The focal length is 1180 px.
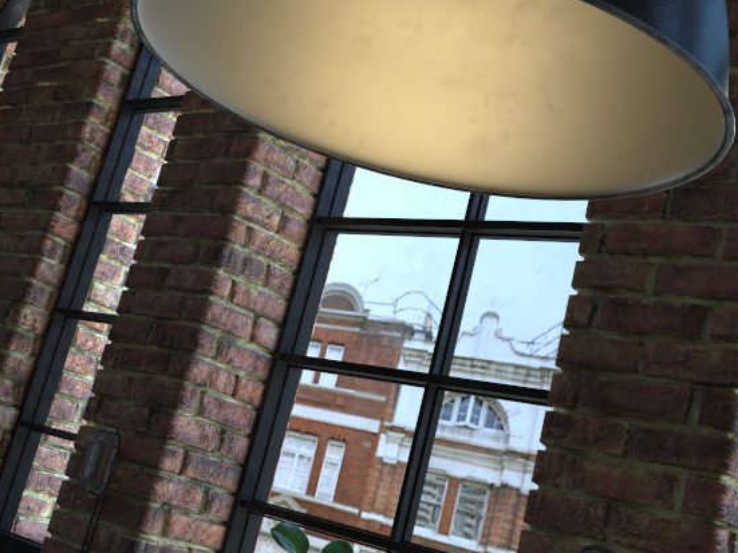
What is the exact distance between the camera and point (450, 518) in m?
2.41

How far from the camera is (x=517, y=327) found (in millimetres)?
2457

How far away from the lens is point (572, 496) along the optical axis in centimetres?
195

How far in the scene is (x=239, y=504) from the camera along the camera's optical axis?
2.72m

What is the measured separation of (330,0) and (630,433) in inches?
38.0

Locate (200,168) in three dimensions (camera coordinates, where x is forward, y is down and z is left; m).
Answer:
(2.81, -0.26, 0.41)

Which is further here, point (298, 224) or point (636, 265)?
point (298, 224)

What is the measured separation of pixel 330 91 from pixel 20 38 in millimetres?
2599

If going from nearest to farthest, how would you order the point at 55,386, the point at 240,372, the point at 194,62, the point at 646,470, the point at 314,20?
the point at 194,62 → the point at 314,20 → the point at 646,470 → the point at 240,372 → the point at 55,386

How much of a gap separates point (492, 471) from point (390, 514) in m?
0.25

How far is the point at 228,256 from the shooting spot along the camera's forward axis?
267 centimetres

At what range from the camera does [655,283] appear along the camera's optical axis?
1.96 metres

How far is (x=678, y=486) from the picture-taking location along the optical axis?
1849 millimetres

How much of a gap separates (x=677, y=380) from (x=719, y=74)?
1053 millimetres

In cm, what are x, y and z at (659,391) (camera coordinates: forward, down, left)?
(190, 17, -45)

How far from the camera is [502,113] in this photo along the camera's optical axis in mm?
1277

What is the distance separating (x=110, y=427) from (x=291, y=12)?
1679 mm

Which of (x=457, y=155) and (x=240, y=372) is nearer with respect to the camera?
(x=457, y=155)

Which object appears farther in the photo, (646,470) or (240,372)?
(240,372)

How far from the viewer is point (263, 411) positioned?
9.06ft

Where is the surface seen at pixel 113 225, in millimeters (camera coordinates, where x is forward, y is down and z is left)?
(3198, -138, 702)

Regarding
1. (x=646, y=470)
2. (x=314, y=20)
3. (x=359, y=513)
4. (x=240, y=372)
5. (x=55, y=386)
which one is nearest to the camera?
(x=314, y=20)

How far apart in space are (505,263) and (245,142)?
67 centimetres
